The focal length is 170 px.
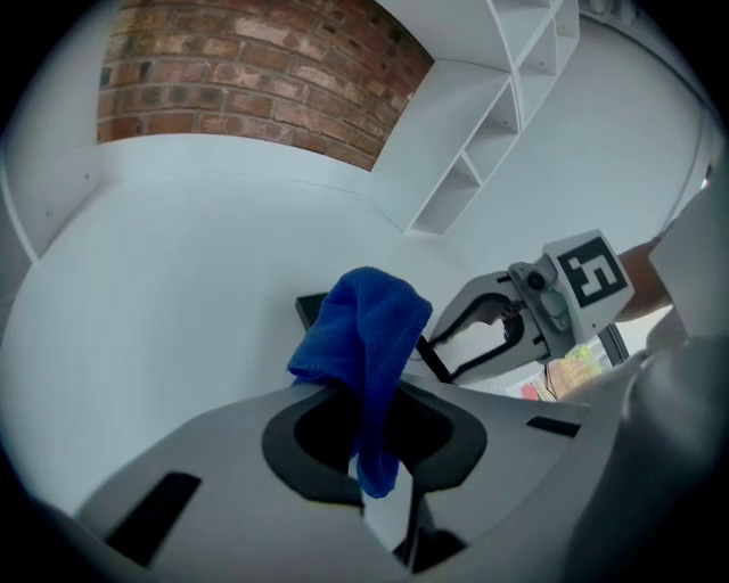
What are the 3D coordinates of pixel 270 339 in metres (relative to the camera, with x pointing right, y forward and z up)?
(-0.074, 0.121, -0.039)

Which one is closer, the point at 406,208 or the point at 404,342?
the point at 404,342

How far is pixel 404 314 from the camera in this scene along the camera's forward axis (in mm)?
89

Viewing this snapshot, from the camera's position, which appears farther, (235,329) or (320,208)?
(320,208)

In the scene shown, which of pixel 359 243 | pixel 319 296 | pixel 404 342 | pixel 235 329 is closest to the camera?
pixel 404 342

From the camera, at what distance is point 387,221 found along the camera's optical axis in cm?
45.3

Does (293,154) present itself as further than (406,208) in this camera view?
No

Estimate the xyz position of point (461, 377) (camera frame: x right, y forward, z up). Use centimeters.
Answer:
(8.3, 12.9, -7.7)

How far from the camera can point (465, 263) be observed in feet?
1.788

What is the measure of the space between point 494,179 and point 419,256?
0.551 metres

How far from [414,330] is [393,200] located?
45.8 centimetres

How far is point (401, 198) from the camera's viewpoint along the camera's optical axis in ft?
1.421

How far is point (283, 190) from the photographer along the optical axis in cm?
31.0

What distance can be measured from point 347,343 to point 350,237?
23.8 cm

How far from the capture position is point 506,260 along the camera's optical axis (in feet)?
1.812

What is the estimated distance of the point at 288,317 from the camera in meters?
0.142

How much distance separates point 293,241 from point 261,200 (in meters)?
0.126

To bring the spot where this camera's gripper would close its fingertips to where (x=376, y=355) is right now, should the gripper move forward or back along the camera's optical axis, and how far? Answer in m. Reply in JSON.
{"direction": "back", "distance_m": 0.026}

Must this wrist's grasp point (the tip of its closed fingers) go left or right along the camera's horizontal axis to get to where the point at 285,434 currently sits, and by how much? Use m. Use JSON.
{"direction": "left", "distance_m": 0.034}

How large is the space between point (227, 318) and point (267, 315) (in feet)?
0.106

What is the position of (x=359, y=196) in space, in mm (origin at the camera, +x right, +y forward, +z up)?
(-21, 501, 292)

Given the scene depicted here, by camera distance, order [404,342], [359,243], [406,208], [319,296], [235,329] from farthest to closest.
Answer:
[406,208], [359,243], [319,296], [235,329], [404,342]

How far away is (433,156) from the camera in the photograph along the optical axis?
0.345 meters

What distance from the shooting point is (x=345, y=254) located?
254mm

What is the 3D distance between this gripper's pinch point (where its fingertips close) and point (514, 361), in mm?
119

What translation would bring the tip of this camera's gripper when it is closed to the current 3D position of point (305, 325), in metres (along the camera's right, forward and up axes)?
(-0.058, 0.028, 0.023)

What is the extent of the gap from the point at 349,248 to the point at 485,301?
8.01 inches
